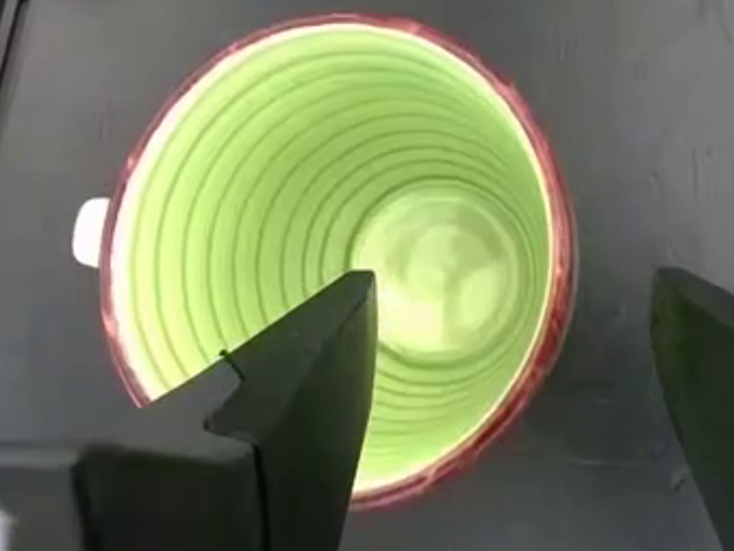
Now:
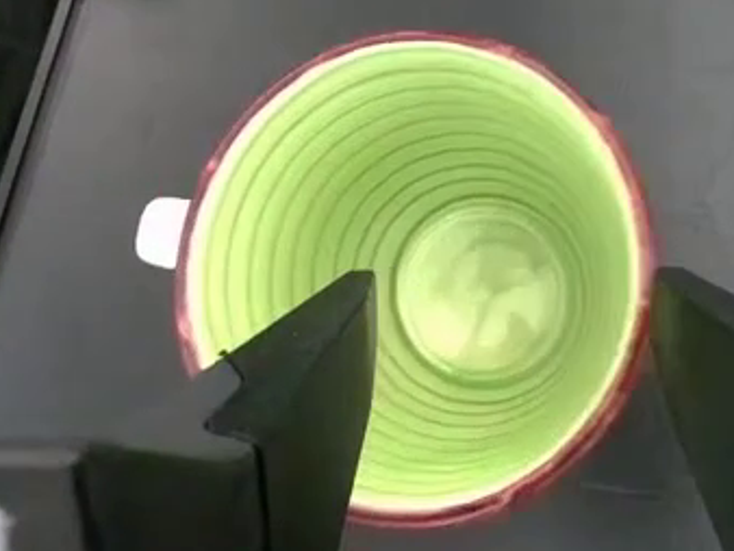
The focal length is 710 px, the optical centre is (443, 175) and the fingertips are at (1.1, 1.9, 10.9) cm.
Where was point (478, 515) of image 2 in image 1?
[410, 493]
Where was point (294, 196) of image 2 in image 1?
[227, 188]
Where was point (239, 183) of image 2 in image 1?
[163, 178]
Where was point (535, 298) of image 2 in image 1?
[489, 279]
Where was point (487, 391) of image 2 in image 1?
[439, 372]
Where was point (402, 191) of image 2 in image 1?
[348, 178]
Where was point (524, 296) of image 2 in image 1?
[479, 277]
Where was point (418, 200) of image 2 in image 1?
[365, 186]
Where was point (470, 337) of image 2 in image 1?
[427, 320]
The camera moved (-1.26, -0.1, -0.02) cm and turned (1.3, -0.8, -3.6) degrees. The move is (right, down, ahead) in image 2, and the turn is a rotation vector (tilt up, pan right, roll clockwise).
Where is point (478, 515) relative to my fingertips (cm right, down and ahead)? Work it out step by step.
In image 1: (410, 493)
Lens distortion: small
Corrected for the turn = (410, 493) rotated by (-1.3, 0.8, 3.6) degrees = (399, 510)
Shift in x = 399 − 478 = -79 px
Pixels from centre = 399 − 443 = -44 px
Depth = (focal length × move right − pixels from centre × move ahead) ÷ shift = (710 × (-1.26) − (-44) × (-0.02)) ÷ (-79) = (-894.6 − 0.88) ÷ (-79) = -895.48 ÷ (-79) = 11.3 cm
Right of the camera = (x − centre x) × depth ÷ focal length = (478 − 443) × 11.3 ÷ 710 = 0.6 cm
Down from the camera = (y − centre y) × depth ÷ focal length = (515 − 175) × 11.3 ÷ 710 = 5.4 cm
From the fingertips = (right, down, depth) − fingertips = (0.6, 5.4, 11.3) − (1.1, 1.9, 10.9) = (-0.5, 3.5, 0.4) cm
If I closed now, would that point be between the fingertips? no
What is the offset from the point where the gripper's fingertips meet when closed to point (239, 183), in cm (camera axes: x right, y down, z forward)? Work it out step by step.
In image 1: (163, 178)
Lens distortion: small
Corrected for the turn = (163, 178) rotated by (-1.3, 0.8, 3.6) degrees = (174, 177)
Shift in x = 174 − 239 = -65 px
Pixels from centre = 174 − 443 = -269 px
Depth = (focal length × move right − pixels from centre × move ahead) ÷ shift = (710 × (-1.26) − (-269) × (-0.02)) ÷ (-65) = (-894.6 − 5.38) ÷ (-65) = -899.98 ÷ (-65) = 13.8 cm
Right of the camera = (x − centre x) × depth ÷ focal length = (239 − 443) × 13.8 ÷ 710 = -4.0 cm
Down from the camera = (y − centre y) × depth ÷ focal length = (183 − 175) × 13.8 ÷ 710 = 0.2 cm
From the fingertips = (right, down, depth) − fingertips = (-4.0, 0.2, 13.8) − (1.1, 1.9, 10.9) = (-5.1, -1.7, 2.9) cm
If I closed now, would that point be between the fingertips? no
